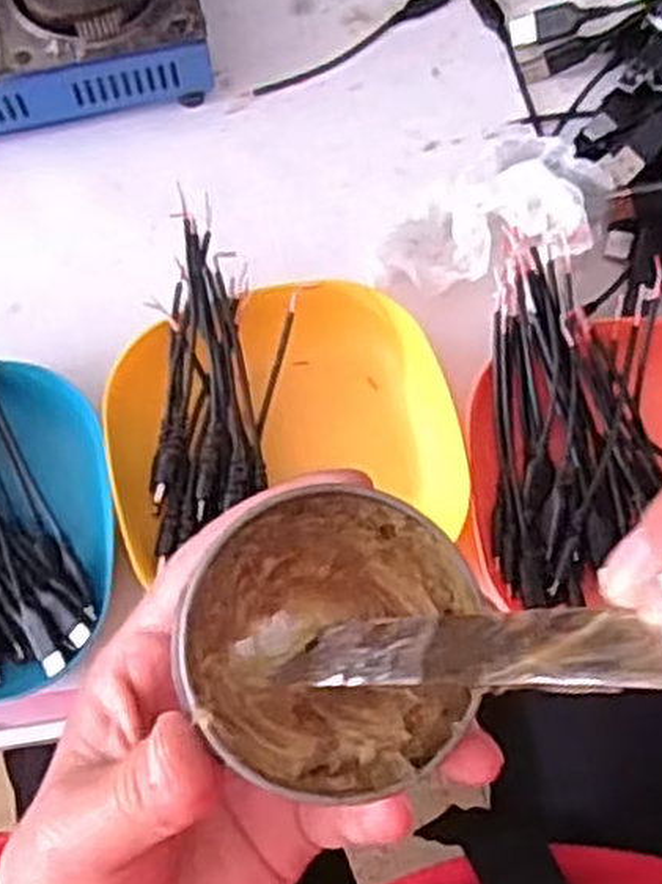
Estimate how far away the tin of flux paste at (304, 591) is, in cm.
22.2
